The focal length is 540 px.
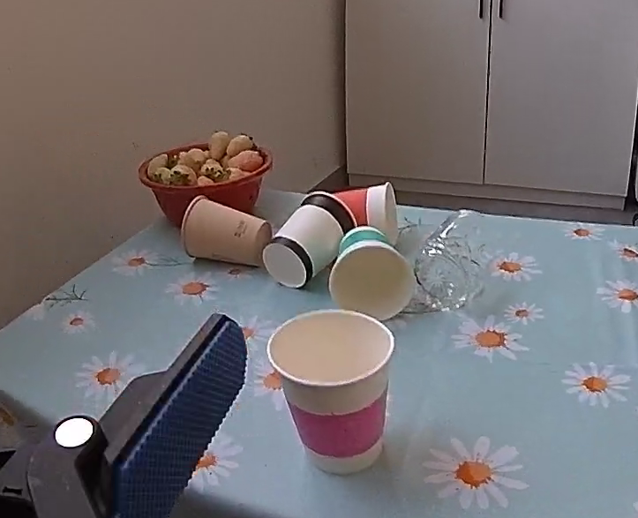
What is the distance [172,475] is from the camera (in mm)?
88

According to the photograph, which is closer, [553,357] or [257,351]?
[553,357]

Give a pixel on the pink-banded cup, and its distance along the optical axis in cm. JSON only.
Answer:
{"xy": [336, 396], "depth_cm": 30.0}

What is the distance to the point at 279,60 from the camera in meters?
1.480

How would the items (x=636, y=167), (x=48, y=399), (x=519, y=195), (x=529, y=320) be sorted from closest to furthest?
(x=48, y=399), (x=529, y=320), (x=636, y=167), (x=519, y=195)

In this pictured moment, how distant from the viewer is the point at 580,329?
17.64 inches

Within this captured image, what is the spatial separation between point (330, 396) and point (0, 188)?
0.705 meters

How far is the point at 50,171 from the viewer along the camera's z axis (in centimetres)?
84.4

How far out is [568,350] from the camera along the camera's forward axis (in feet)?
1.395

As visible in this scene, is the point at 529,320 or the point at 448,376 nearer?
the point at 448,376

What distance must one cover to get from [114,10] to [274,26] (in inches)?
24.79

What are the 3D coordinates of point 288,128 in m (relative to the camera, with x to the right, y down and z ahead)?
(-0.099, -0.386, 1.601)

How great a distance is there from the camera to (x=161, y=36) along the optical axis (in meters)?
1.027

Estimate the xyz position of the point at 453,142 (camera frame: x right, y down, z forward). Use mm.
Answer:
(456, -398, 1785)

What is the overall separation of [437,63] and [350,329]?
1.547 meters

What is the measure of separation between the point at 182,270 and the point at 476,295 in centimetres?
32.4

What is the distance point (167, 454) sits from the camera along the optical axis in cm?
8.7

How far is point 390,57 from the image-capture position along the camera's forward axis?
1738 mm
